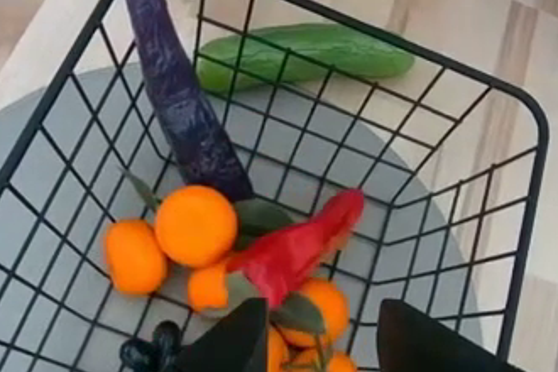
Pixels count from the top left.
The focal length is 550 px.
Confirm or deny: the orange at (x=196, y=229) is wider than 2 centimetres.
Yes.
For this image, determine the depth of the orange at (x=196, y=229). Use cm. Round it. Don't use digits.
Thirty centimetres.
